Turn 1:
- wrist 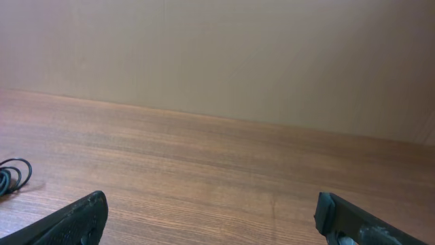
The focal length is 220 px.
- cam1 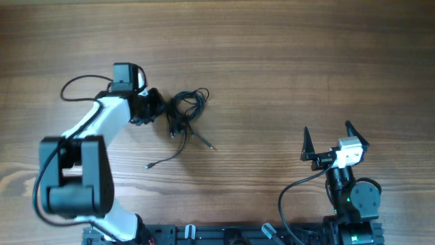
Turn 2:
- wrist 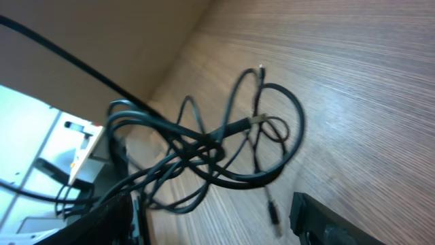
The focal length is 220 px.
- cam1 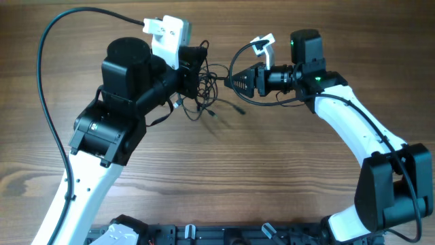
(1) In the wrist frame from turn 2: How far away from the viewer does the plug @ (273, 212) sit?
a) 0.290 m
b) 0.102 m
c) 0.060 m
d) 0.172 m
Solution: a
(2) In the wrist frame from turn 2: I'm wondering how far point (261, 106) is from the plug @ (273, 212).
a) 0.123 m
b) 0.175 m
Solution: b
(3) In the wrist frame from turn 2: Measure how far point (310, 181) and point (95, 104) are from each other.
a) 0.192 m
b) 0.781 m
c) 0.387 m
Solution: b
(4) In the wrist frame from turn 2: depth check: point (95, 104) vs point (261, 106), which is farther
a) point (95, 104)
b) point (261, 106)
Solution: a
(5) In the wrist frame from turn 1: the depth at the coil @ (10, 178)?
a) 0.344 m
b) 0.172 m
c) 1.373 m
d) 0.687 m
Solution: a
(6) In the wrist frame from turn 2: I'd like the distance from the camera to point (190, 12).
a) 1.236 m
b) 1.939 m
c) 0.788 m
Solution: c
